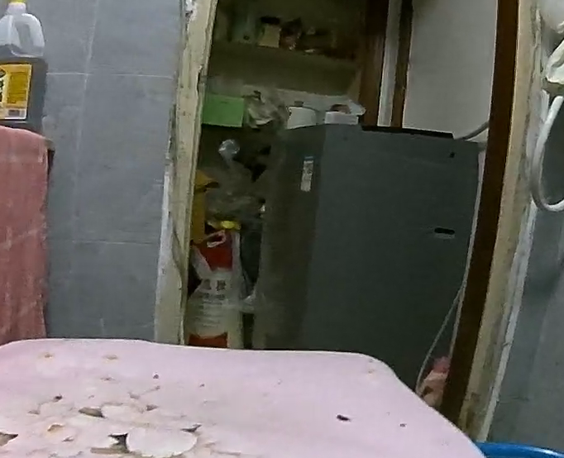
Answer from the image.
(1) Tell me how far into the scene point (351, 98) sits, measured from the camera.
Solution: 224.5 centimetres.
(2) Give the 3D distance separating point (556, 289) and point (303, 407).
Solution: 86.2 centimetres.
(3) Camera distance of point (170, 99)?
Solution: 86.3 centimetres.
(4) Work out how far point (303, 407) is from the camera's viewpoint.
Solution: 42.7 centimetres.
